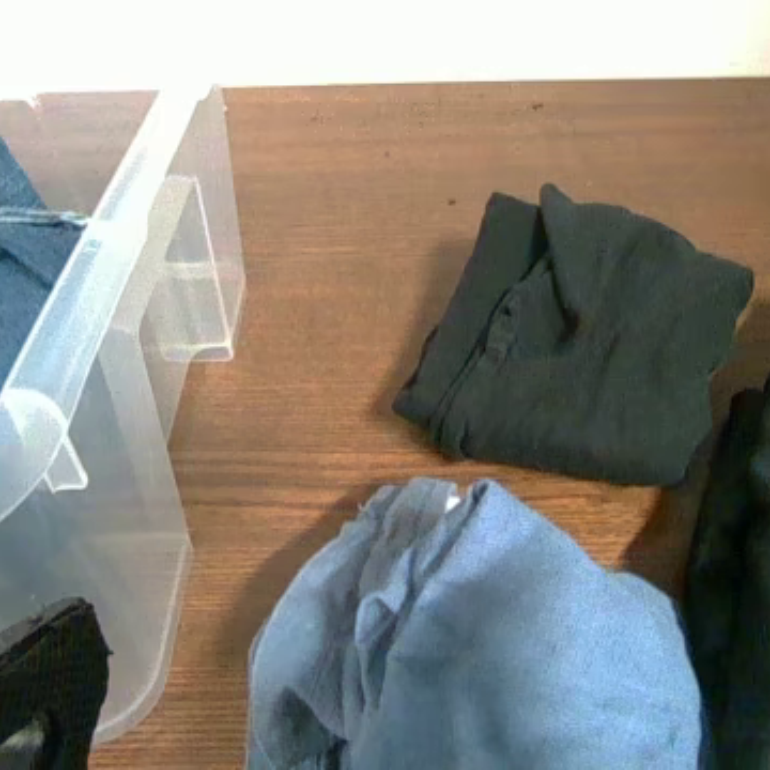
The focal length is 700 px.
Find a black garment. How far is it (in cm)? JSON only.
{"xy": [578, 343], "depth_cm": 28.1}
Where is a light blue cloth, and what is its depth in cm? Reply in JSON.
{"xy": [460, 651], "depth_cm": 17.3}
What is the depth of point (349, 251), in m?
0.401
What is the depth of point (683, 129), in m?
0.515
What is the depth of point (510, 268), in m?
0.312
